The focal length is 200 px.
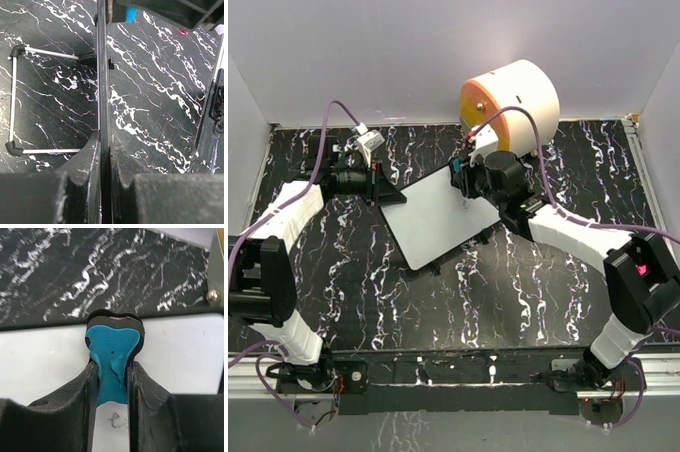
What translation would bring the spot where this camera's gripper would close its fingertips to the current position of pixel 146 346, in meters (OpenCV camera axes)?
(0.025, -0.014, 0.003)

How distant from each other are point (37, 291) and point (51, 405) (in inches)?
14.97

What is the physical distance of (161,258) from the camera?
410mm

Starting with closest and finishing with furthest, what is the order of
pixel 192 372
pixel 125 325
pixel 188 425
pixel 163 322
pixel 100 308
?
pixel 188 425 → pixel 125 325 → pixel 163 322 → pixel 192 372 → pixel 100 308

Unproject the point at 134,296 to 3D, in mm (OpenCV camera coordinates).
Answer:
(44, -81, 380)

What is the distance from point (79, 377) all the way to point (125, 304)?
28.3cm

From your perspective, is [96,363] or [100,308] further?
[100,308]

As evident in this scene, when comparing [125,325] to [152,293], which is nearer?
[125,325]

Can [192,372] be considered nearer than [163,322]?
No

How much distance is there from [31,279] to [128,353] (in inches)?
14.51

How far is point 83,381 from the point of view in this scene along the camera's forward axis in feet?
0.336

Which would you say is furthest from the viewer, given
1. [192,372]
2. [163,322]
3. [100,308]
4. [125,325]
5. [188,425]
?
[100,308]

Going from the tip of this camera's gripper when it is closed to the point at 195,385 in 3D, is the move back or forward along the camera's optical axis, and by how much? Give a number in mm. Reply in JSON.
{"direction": "forward", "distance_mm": 19}

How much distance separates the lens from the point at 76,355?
160 millimetres

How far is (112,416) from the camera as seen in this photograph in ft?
0.671

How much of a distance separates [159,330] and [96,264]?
319 mm

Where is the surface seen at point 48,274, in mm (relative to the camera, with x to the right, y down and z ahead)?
(-130, -133, 423)

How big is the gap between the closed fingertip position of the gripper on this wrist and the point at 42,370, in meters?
0.061

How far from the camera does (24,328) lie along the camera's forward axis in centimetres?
15.1

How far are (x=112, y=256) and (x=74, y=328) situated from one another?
0.323 m

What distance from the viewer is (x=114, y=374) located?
13.3 cm

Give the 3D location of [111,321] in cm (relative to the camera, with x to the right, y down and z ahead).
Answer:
(0.0, -1.1, 12.2)

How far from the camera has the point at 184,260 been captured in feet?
1.318

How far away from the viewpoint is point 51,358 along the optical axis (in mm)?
162

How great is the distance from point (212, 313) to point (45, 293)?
0.341m

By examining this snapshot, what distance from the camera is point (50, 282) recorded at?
0.414 m

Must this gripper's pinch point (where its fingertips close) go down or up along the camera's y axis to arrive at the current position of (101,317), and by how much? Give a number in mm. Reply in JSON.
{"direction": "up", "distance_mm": 32}
